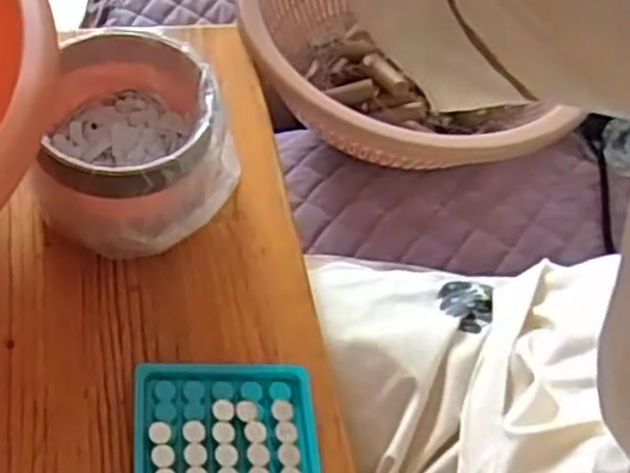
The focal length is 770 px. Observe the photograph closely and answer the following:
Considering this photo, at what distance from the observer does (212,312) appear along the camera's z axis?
468 millimetres

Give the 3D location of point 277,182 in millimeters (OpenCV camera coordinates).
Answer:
(-28, -38, 538)

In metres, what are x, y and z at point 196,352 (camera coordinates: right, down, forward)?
(-0.070, 0.066, 0.452)

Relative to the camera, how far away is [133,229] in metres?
0.456

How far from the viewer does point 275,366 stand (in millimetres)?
447

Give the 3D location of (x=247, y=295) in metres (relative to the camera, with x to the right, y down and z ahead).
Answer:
(-0.044, 0.035, 0.482)

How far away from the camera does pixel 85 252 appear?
0.468 metres

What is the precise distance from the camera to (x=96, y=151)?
18.97 inches

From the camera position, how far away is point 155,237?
46.5 cm

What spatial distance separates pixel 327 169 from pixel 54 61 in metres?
0.293

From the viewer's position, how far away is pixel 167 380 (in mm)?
433

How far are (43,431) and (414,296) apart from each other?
243 mm

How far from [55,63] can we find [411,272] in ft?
0.888

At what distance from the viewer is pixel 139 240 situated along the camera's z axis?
1.506 feet

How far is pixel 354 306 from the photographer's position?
0.510 m

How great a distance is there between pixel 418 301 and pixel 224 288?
0.122 meters
